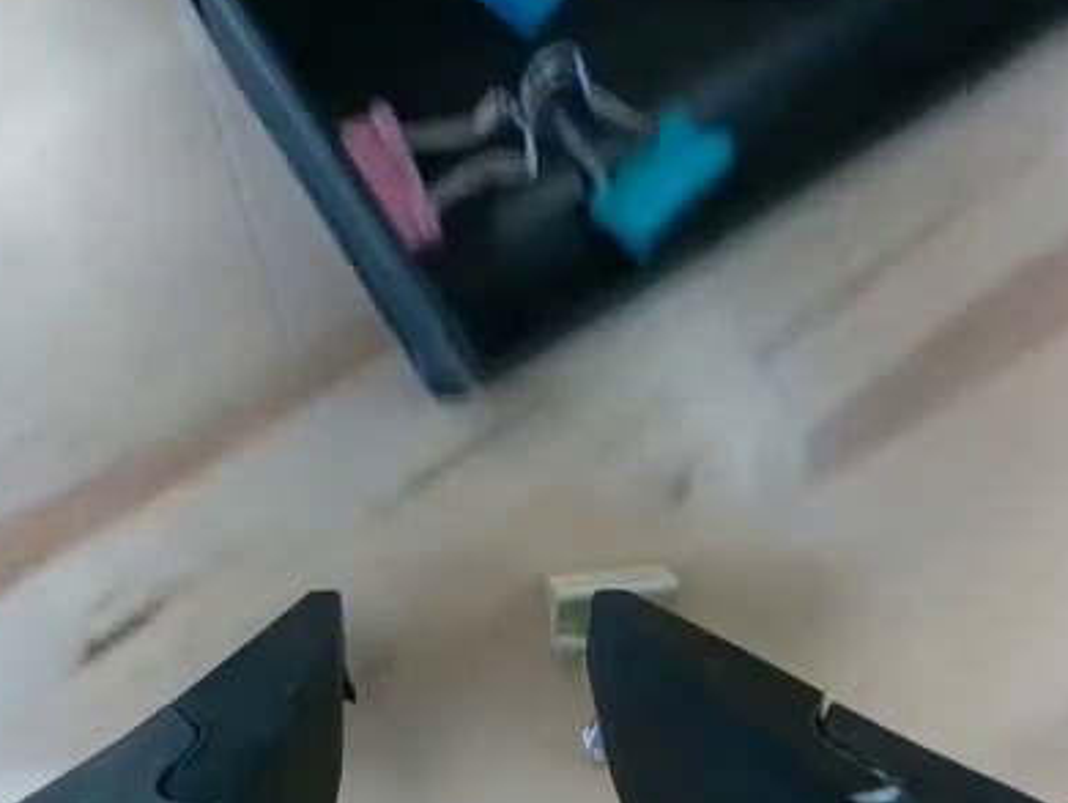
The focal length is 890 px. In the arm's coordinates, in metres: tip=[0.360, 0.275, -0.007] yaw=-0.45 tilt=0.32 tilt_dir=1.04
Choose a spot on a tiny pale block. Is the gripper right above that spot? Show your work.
Tiny pale block: pixel (570, 590)
Going straight down, the gripper lands at: (481, 630)
Error right in the picture: about 0.011 m
Error up in the picture: about 0.004 m
Picture right, in the arm's axes = (cos(yaw), sin(yaw)) = (cos(-0.45), sin(-0.45)) = (0.900, -0.435)
Picture up, in the arm's axes = (-sin(yaw), cos(yaw)) = (0.435, 0.900)
Move = error right * picture right + error up * picture up = 0.011 * (0.900, -0.435) + 0.004 * (0.435, 0.900) = (0.012, -0.001) m
Goal = tip + move = (0.360, 0.275) + (0.012, -0.001) = (0.372, 0.274) m
Distance to move = sqrt(0.012^2 + (-0.001)^2) = 0.012 m
Lined up (within 0.02 m)? 0.012 < 0.02, so yes
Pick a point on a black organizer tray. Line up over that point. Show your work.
Black organizer tray: pixel (727, 206)
Going straight down, the gripper lands at: (481, 630)
Error right in the picture: about 0.029 m
Error up in the picture: about 0.052 m
Picture right, in the arm's axes = (cos(yaw), sin(yaw)) = (cos(-0.45), sin(-0.45)) = (0.900, -0.435)
Picture up, in the arm's axes = (-sin(yaw), cos(yaw)) = (0.435, 0.900)
Move = error right * picture right + error up * picture up = 0.029 * (0.900, -0.435) + 0.052 * (0.435, 0.900) = (0.049, 0.034) m
Goal = tip + move = (0.360, 0.275) + (0.049, 0.034) = (0.409, 0.309) m
Distance to move = sqrt(0.049^2 + 0.034^2) = 0.060 m
Lined up before the move (within 0.02 m)? 0.060 >= 0.02, so no
